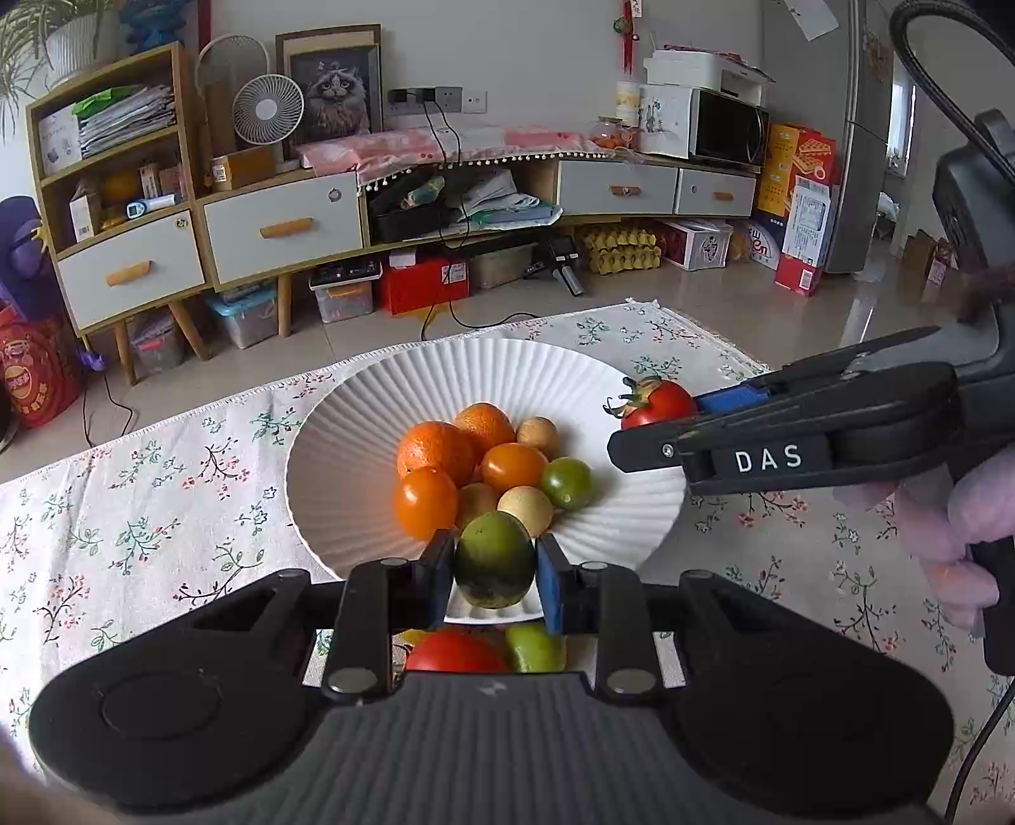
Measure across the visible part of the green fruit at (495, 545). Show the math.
Physical size ≈ 3.1 cm
Opposite edges: (495, 510), (495, 608)
Size in pixels = 608 - 510 = 98 px
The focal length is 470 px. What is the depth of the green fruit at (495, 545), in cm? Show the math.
Distance = focal length * physical size / size in pixels = 470 * 3.1 / 98 = 14.9 cm
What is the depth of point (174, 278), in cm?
86.4
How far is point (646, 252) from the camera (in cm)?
147.1
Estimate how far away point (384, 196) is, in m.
0.997
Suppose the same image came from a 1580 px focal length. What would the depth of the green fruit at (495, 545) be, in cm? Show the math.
Distance = focal length * physical size / size in pixels = 1580 * 3.1 / 98 = 50.0 cm
